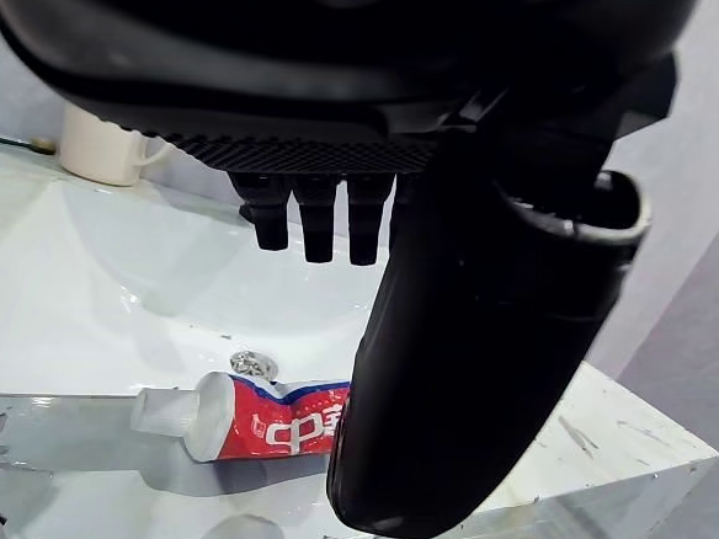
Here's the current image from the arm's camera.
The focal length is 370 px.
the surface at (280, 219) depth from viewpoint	6 inches.
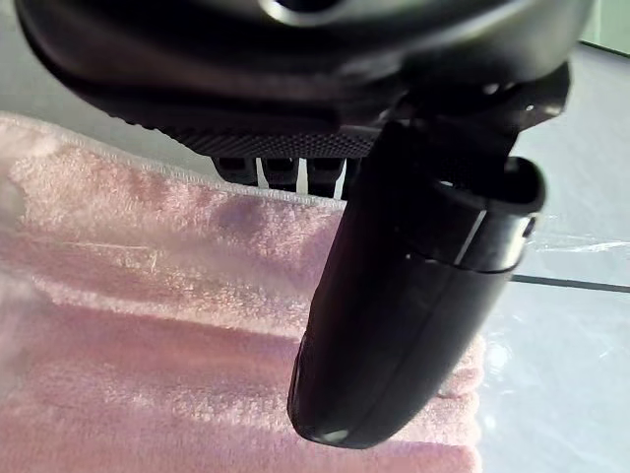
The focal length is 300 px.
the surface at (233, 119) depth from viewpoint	2 inches.
